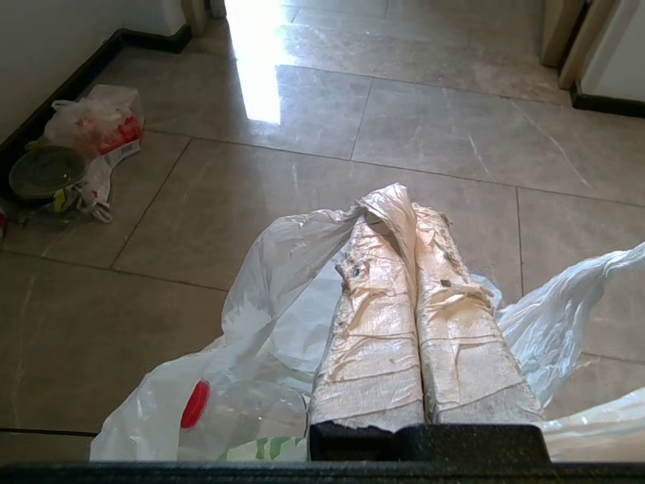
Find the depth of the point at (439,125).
Estimated at 1146 mm.
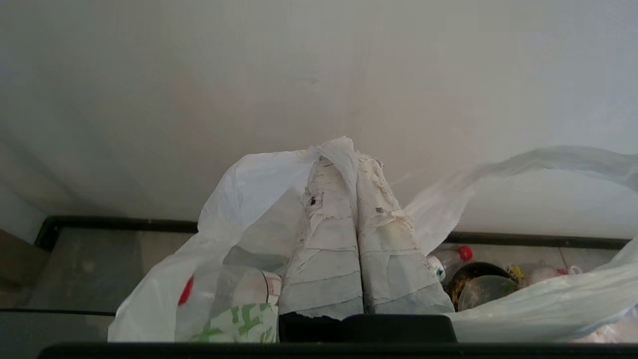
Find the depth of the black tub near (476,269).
Estimated at 698 mm.
